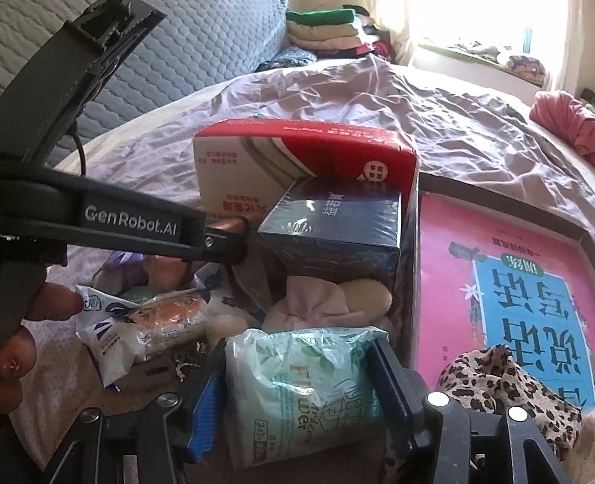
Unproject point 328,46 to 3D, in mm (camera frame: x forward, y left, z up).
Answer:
(1473, -181, 1248)

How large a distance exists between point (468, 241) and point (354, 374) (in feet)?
0.58

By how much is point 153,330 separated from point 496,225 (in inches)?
11.49

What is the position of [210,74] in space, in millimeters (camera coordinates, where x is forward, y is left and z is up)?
(881, 320, 628)

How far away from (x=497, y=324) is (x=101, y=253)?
322mm

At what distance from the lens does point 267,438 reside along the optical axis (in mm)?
82

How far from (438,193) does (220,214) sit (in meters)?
0.20

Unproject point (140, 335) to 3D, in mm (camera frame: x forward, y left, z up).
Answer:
(113, 75, -42)

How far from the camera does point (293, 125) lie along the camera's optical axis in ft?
0.71

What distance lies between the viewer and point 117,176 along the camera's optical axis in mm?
327

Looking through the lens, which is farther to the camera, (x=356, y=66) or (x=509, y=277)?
(x=356, y=66)

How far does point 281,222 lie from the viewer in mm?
151

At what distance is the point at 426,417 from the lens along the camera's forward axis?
6.1 centimetres

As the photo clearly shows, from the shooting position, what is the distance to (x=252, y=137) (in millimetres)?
201

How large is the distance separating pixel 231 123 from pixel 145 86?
2.082 feet

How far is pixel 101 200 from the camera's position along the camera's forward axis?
0.07 m

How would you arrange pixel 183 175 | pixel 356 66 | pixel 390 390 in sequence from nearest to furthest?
pixel 390 390
pixel 183 175
pixel 356 66

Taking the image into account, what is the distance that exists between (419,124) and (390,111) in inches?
2.60

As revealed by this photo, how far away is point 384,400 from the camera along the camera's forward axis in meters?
0.08

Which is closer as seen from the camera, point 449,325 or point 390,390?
point 390,390

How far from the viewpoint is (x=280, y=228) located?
0.15 metres

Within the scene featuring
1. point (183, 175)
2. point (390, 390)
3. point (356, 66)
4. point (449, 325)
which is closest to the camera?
point (390, 390)

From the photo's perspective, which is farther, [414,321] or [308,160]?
[308,160]
